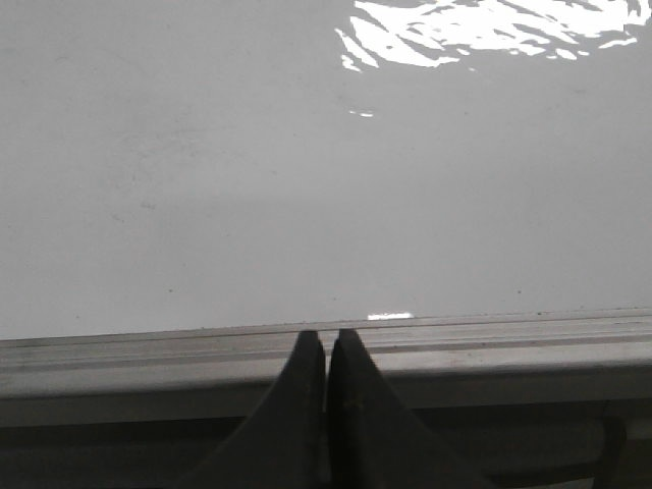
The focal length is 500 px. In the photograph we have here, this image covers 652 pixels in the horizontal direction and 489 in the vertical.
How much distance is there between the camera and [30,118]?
18.5 cm

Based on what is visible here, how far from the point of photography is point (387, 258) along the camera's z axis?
18.7 cm

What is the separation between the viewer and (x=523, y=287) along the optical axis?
7.25 inches

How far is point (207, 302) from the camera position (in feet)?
0.583

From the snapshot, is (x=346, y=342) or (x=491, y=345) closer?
(x=346, y=342)

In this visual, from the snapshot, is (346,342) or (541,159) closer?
(346,342)

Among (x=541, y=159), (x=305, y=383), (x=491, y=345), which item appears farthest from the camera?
(x=541, y=159)

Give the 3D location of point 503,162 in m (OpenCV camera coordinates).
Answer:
(0.069, -0.024, 0.198)

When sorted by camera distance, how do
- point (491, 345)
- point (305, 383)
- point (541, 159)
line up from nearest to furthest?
point (305, 383)
point (491, 345)
point (541, 159)

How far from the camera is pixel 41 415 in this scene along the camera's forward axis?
0.167 metres

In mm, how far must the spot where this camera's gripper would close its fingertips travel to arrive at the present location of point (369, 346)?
59

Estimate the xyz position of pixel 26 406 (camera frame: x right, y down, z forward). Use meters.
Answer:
(-0.099, 0.060, 0.167)

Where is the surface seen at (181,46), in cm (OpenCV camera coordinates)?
(-5.5, -6.7, 19.1)

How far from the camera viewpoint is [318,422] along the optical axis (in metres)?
0.081

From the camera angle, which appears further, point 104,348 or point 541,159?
point 541,159

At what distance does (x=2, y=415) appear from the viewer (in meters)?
0.167

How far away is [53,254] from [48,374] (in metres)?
0.042

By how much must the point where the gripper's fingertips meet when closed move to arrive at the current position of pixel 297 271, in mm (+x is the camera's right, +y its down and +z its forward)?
(-10, -16, 68)

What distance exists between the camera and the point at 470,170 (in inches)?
7.73

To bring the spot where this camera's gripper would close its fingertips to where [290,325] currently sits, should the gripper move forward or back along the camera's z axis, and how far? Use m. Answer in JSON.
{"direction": "forward", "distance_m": 0.063}

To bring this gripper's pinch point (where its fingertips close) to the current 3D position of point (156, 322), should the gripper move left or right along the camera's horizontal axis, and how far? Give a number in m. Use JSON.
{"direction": "left", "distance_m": 0.060}

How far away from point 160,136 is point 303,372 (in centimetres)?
13.0

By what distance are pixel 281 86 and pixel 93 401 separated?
13.0 centimetres

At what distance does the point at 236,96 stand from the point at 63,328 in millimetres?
103

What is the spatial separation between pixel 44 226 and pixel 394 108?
13.8 centimetres

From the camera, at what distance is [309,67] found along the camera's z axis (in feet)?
0.644

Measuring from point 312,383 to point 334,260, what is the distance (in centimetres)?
9.9
